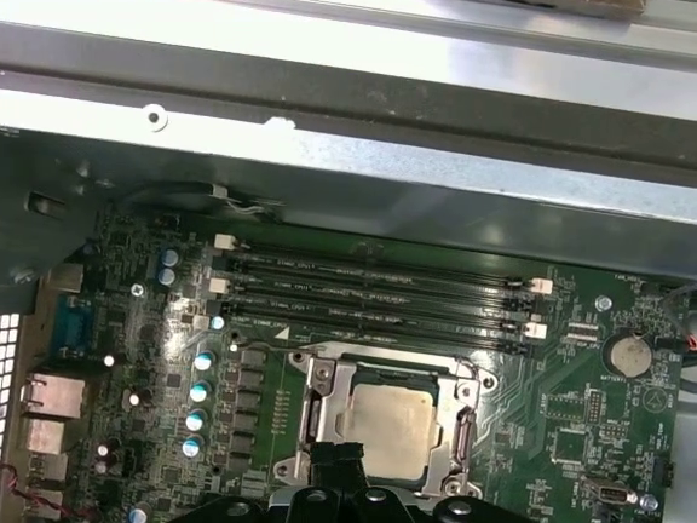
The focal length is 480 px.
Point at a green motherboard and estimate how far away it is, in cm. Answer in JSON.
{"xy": [225, 327], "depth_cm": 23.4}
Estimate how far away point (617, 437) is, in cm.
23.6
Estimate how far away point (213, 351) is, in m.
0.234
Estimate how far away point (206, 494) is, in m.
0.233
